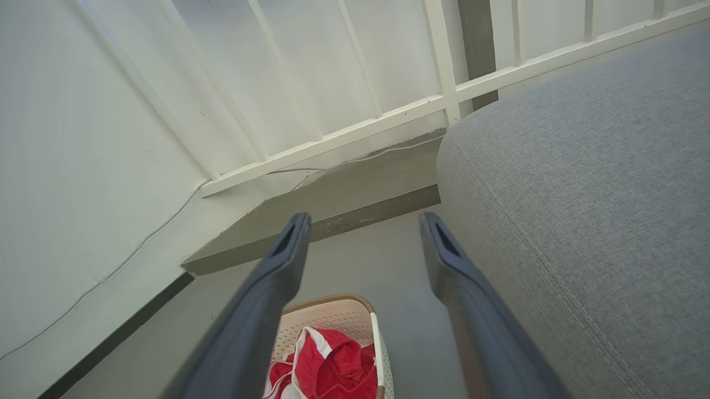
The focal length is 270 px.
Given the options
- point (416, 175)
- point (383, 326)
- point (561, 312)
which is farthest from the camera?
point (416, 175)

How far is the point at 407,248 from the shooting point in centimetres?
70.9

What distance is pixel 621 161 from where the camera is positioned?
238mm

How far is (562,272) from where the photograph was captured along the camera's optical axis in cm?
21.1

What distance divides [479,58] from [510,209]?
2.677 feet

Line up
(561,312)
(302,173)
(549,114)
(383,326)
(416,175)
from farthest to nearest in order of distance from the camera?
(302,173) → (416,175) → (383,326) → (549,114) → (561,312)

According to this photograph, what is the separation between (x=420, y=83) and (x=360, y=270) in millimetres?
689

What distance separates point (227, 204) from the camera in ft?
3.276

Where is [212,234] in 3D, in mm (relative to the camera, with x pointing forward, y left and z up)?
(986, 527, -136)

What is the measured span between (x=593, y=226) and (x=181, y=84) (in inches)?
40.41

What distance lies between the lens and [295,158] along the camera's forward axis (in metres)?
0.863

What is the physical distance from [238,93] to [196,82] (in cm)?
13.4

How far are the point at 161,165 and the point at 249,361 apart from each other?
3.224 ft

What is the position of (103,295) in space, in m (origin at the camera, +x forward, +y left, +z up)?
(0.799, 0.781, -0.303)

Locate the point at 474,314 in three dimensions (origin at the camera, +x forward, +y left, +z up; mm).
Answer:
(69, -30, -30)

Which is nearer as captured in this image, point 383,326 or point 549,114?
point 549,114

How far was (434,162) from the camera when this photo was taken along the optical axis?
2.800 ft

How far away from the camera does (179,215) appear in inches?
35.38

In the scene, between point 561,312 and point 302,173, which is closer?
point 561,312

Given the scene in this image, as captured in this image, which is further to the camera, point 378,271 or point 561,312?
point 378,271

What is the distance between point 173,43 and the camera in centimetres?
78.4

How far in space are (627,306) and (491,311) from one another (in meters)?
0.182

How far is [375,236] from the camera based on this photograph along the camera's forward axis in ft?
2.598
